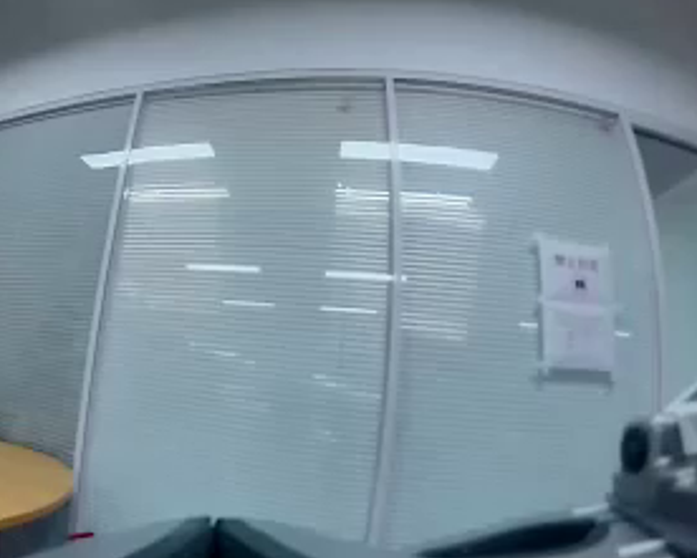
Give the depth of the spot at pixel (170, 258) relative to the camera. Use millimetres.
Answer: Close to 1321 millimetres.
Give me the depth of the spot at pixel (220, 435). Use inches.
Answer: It's roughly 45.9 inches from the lens.
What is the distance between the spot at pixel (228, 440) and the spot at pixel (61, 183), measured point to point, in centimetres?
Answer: Best guess: 135.8 centimetres.
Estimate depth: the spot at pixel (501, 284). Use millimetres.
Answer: Approximately 1424 millimetres.
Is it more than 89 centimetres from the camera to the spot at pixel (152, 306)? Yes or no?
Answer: yes
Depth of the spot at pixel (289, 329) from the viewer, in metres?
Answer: Its depth is about 1.293 metres.
